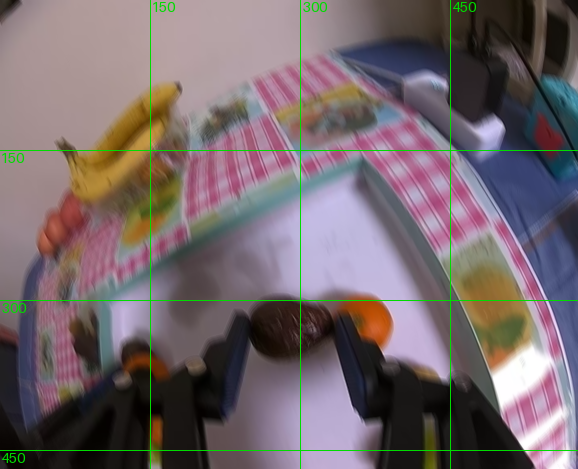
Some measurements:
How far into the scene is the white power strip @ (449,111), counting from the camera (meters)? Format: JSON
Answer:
{"estimate_m": 0.176}
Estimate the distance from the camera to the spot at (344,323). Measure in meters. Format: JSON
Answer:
{"estimate_m": 0.101}
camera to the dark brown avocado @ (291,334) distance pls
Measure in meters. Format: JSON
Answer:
{"estimate_m": 0.109}
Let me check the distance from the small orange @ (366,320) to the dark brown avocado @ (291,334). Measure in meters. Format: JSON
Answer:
{"estimate_m": 0.040}
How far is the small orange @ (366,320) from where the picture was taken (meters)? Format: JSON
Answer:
{"estimate_m": 0.119}
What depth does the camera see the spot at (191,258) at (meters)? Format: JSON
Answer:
{"estimate_m": 0.203}
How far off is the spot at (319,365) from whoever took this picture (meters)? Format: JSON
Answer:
{"estimate_m": 0.142}
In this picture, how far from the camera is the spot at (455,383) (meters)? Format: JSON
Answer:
{"estimate_m": 0.057}
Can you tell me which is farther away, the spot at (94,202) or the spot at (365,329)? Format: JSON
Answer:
{"estimate": "spot at (94,202)"}
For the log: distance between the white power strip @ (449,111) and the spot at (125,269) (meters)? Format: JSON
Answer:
{"estimate_m": 0.378}
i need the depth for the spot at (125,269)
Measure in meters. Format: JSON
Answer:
{"estimate_m": 0.244}
